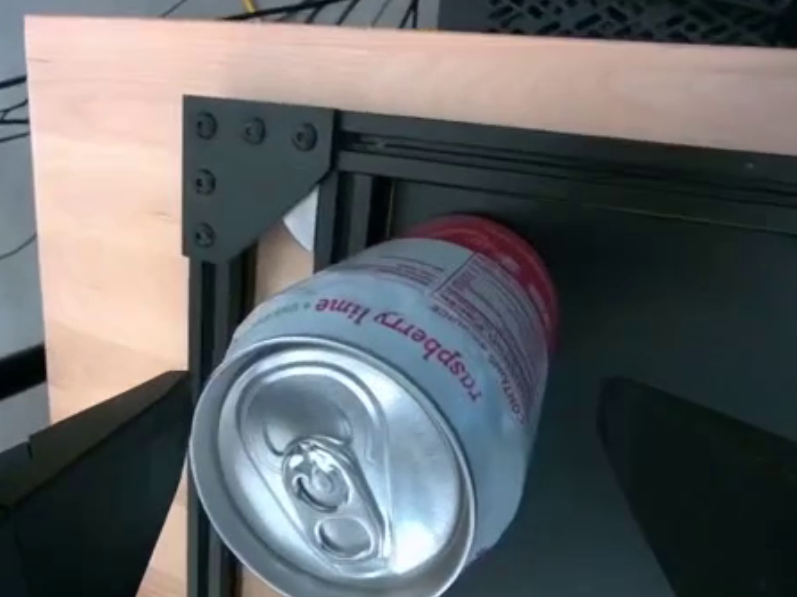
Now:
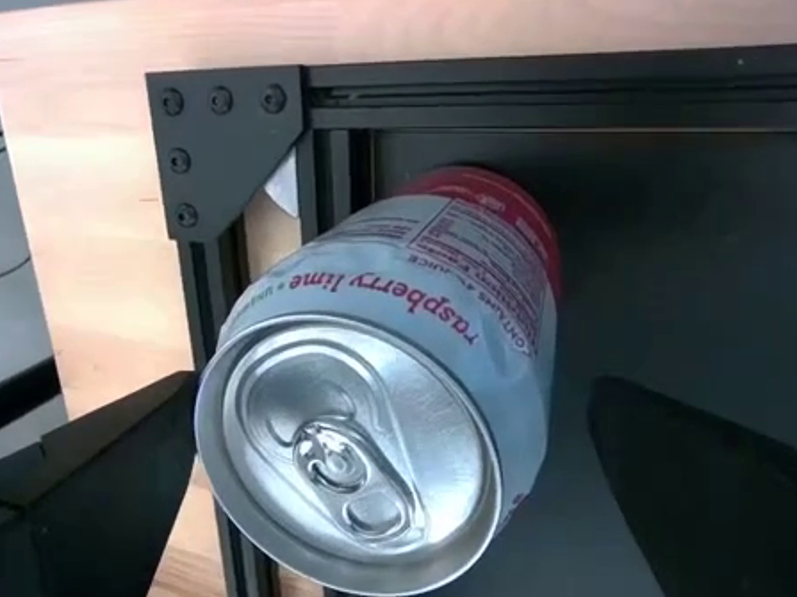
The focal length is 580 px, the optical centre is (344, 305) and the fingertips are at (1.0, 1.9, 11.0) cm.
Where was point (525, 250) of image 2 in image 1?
[532, 317]
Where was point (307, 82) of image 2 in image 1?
[339, 126]
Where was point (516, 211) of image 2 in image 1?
[529, 275]
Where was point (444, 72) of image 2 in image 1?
[471, 134]
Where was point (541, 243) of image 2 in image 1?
[546, 310]
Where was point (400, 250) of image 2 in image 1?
[424, 296]
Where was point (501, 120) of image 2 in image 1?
[522, 187]
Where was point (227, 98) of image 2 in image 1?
[260, 130]
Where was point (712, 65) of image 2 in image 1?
[722, 164]
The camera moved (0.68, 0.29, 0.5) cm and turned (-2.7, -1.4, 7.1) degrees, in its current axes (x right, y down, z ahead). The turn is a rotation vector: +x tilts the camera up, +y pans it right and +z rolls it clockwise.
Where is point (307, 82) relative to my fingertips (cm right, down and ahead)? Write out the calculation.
In image 1: (339, 126)
Lens distortion: small
With the camera's turn undone = (339, 126) rotated by (2.7, 1.4, -7.1) degrees = (329, 97)
Parallax in x = 329 - 307 = 22 px
Pixels from centre = 329 - 344 = -15 px
Depth = (focal length · move right - pixels from centre · move ahead) / parallax = (580 · 0.68 - (-15) · 0.5) / 22 = (394.4 - (-7.5)) / 22 = 401.9 / 22 = 18.3 cm
Right of the camera = (x - centre x) · depth / focal length = (307 - 344) · 18.3 / 580 = -1.2 cm
Down from the camera = (y - centre y) · depth / focal length = (82 - 305) · 18.3 / 580 = -7.0 cm
From the fingertips = (right, down, depth) - fingertips = (-1.2, -7.0, 18.3) - (1.0, 1.9, 11.0) = (-2.2, -8.9, 7.3) cm
Between the fingers? no
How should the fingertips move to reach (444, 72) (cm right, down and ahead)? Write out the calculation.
In image 1: (471, 134)
Lens distortion: small
With the camera's turn undone = (471, 134) rotated by (2.7, 1.4, -7.1) degrees = (464, 87)
Parallax in x = 464 - 444 = 20 px
Pixels from centre = 464 - 344 = 120 px
Depth = (focal length · move right - pixels from centre · move ahead) / parallax = (580 · 0.68 - 120 · 0.5) / 20 = (394.4 - 60) / 20 = 334.4 / 20 = 16.7 cm
Right of the camera = (x - centre x) · depth / focal length = (444 - 344) · 16.7 / 580 = 2.9 cm
Down from the camera = (y - centre y) · depth / focal length = (72 - 305) · 16.7 / 580 = -6.7 cm
From the fingertips = (right, down, depth) - fingertips = (2.9, -6.7, 16.7) - (1.0, 1.9, 11.0) = (1.9, -8.6, 5.7) cm
Between the fingers? no
